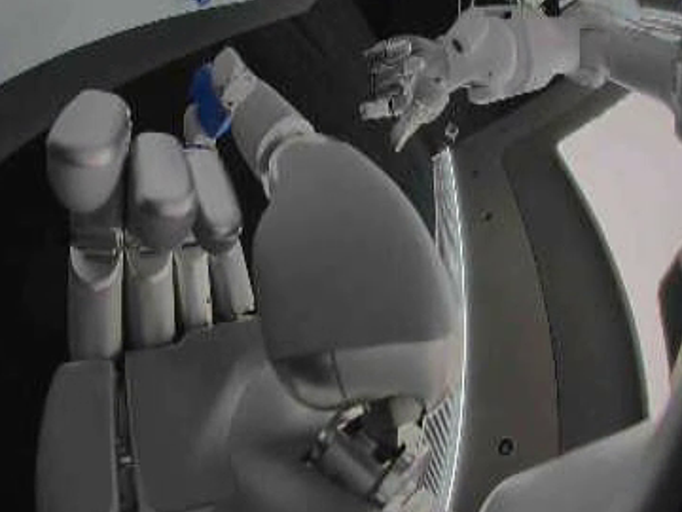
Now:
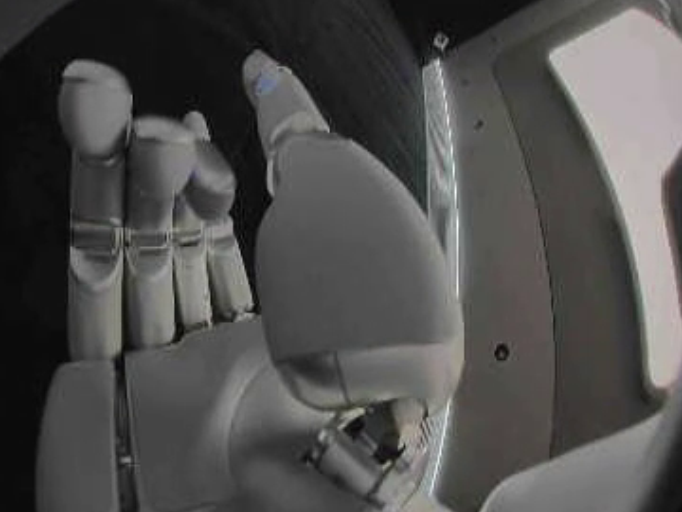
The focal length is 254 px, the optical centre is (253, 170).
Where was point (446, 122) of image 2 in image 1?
[455, 213]
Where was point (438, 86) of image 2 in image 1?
[448, 174]
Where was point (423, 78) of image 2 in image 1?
[433, 167]
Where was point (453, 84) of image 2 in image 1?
[463, 174]
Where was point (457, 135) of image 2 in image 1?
[466, 227]
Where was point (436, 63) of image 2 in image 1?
[446, 152]
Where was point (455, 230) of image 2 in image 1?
[461, 323]
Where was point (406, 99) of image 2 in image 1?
[417, 190]
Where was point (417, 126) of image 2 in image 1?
[427, 217]
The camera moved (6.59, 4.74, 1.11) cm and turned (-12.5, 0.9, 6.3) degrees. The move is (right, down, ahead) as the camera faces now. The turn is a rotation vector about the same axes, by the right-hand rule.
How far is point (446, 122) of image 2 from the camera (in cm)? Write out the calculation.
Match in image 1: (455, 213)
Lens distortion: too large to triangulate
Depth by eye ≈ 184.9 cm
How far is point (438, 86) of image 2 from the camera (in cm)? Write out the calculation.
Match in image 1: (448, 174)
Lens distortion: too large to triangulate
Depth by eye ≈ 216.5 cm
